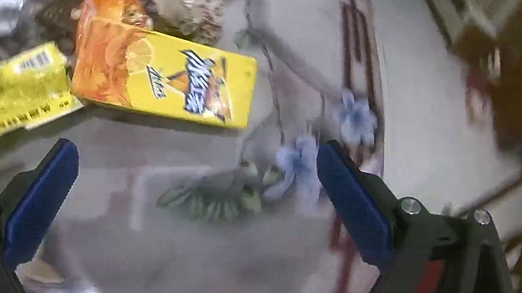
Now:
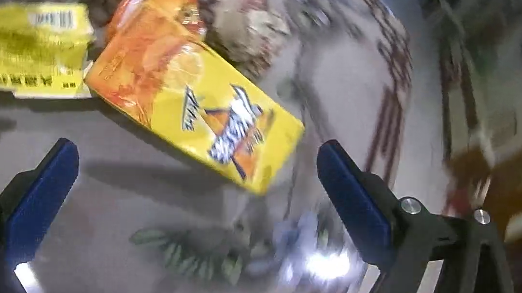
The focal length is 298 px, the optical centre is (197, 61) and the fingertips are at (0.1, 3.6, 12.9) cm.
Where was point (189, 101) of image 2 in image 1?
[152, 75]
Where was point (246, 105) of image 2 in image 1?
[198, 62]
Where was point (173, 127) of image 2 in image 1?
[149, 100]
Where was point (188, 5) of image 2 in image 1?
[129, 7]
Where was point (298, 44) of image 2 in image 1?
out of view
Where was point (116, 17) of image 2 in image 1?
[78, 40]
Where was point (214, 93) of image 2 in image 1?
[169, 63]
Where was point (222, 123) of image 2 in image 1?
[185, 82]
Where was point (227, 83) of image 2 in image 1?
[177, 51]
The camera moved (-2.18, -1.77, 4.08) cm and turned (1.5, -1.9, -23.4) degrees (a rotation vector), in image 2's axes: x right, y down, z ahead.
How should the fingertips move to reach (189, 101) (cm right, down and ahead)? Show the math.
Same point in image 1: (152, 75)
Lens distortion: small
Without the rotation = (152, 75) rotated by (-1.5, 1.9, 23.4) degrees = (158, 66)
Disparity in y = 66 − 101 = -35 px
Pixels from centre = 66 − 61 = 5 px
Depth = (focal length × move down − pixels from centre × move ahead) ÷ disparity = (298 × (-1.77) − 5 × 4.08) ÷ (-35) = (-527.46 − 20.4) ÷ (-35) = -547.86 ÷ (-35) = 15.7 cm
Right of the camera = (x − centre x) × depth ÷ focal length = (189 − 197) × 15.7 ÷ 298 = -0.4 cm
Down from the camera = (y − centre y) × depth ÷ focal length = (101 − 61) × 15.7 ÷ 298 = 2.1 cm
Offset = (right, down, depth) − fingertips = (-0.4, 2.1, 15.7) − (0.1, 3.6, 12.9) = (-0.5, -1.5, 2.8) cm
Between the fingers? no
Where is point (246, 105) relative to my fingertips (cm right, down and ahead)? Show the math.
Same point in image 1: (198, 62)
Lens distortion: small
Without the rotation = (198, 62) rotated by (-1.5, 1.9, 23.4) degrees = (206, 72)
Disparity in x = 206 − 246 = -40 px
Pixels from centre = 206 − 197 = 9 px
Depth = (focal length × move right − pixels from centre × move ahead) ÷ disparity = (298 × (-2.18) − 9 × 4.08) ÷ (-40) = (-649.64 − 36.72) ÷ (-40) = -686.36 ÷ (-40) = 17.2 cm
Right of the camera = (x − centre x) × depth ÷ focal length = (246 − 197) × 17.2 ÷ 298 = 2.8 cm
Down from the camera = (y − centre y) × depth ÷ focal length = (105 − 61) × 17.2 ÷ 298 = 2.5 cm
Offset = (right, down, depth) − fingertips = (2.8, 2.5, 17.2) − (0.1, 3.6, 12.9) = (2.7, -1.1, 4.3) cm
Between the fingers? no
